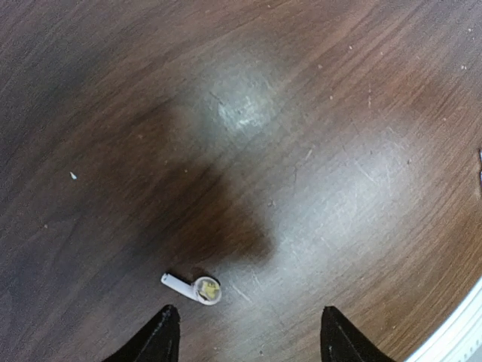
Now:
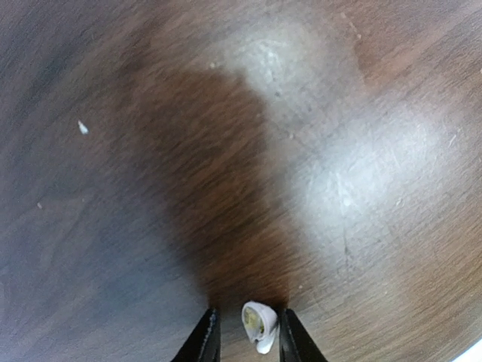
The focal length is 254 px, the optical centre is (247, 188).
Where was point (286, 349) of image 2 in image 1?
on the gripper
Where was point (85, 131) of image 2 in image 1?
[75, 178]
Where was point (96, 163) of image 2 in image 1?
[82, 196]
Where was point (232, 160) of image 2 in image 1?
[155, 188]
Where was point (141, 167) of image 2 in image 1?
[107, 197]
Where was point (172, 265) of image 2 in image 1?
[128, 259]
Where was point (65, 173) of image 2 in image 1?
[63, 203]
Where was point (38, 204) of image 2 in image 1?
[45, 225]
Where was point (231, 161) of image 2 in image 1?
[154, 189]
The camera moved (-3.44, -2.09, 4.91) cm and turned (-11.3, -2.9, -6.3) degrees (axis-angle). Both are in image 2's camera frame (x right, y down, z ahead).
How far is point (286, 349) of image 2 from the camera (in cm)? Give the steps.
Same point in image 1: it moves with the camera, so can't triangulate
Depth ≈ 7.5 cm
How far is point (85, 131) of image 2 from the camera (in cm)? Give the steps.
Same point in image 1: (75, 178)
Lens distortion: too large to triangulate
Depth ≈ 6.8 cm
